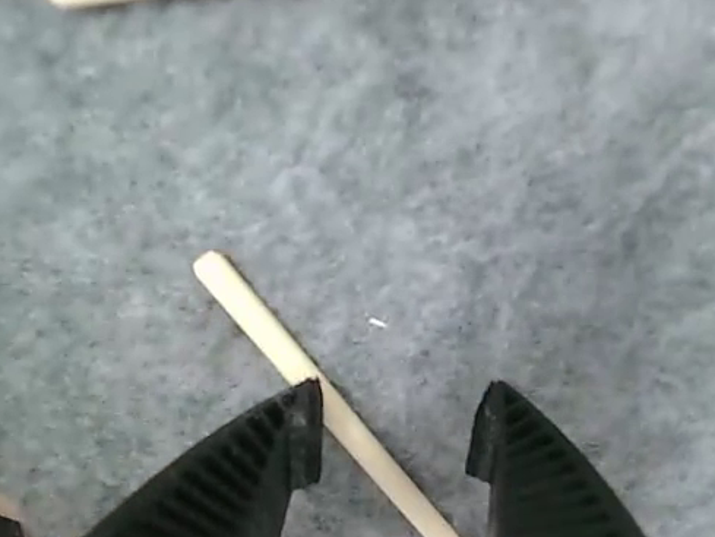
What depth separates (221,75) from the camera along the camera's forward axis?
10.5 centimetres

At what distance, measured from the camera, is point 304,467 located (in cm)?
11.5

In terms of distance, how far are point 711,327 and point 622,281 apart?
2.4 cm

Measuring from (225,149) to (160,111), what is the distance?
12 millimetres

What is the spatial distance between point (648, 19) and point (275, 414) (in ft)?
0.293

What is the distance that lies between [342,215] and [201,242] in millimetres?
25

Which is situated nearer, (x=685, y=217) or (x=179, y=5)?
(x=179, y=5)

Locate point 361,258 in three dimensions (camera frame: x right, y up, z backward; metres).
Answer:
(0.001, 0.002, -0.118)

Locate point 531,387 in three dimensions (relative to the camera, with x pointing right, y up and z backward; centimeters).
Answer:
(3.5, -2.4, -13.4)

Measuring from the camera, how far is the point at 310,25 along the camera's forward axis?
103 millimetres

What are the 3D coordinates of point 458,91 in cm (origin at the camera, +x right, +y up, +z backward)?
(1.6, 2.9, -10.9)

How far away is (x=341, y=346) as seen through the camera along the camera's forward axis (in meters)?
0.126

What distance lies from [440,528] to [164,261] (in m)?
0.084

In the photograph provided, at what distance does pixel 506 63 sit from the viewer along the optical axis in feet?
0.357

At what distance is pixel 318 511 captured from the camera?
138 mm

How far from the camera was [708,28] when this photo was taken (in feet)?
0.365

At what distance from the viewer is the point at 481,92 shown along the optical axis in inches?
4.34

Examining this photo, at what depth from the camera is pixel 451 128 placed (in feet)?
0.366

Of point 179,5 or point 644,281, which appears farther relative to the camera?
point 644,281

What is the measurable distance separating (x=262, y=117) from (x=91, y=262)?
0.039 metres
